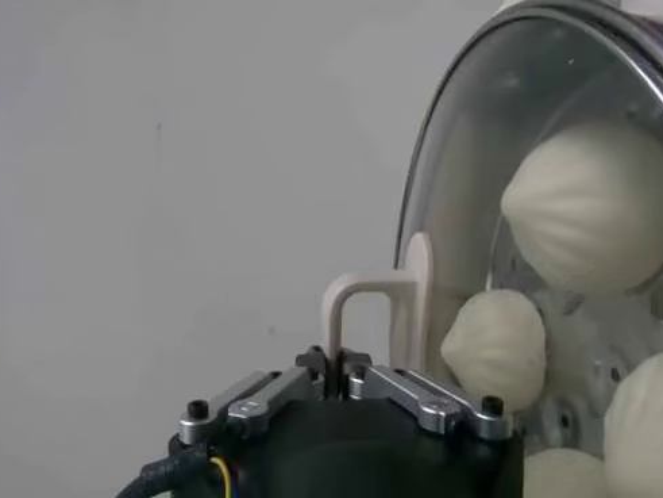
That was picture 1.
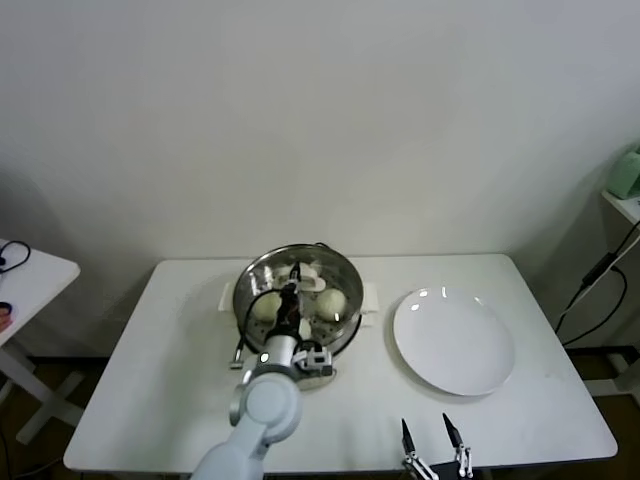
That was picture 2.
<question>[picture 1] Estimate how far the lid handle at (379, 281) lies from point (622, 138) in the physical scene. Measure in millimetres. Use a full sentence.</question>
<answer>The distance of point (622, 138) from the lid handle at (379, 281) is about 123 millimetres.</answer>
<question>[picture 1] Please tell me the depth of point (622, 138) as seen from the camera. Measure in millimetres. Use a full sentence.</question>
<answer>The z-distance from the camera to point (622, 138) is 187 millimetres.</answer>
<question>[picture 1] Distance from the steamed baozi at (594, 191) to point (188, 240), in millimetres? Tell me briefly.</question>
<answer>Straight-line distance, point (188, 240) to the steamed baozi at (594, 191): 406 millimetres.</answer>
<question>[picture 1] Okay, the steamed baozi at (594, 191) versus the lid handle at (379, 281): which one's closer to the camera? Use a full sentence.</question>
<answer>In the comparison between the steamed baozi at (594, 191) and the lid handle at (379, 281), the closer to the camera is the steamed baozi.</answer>
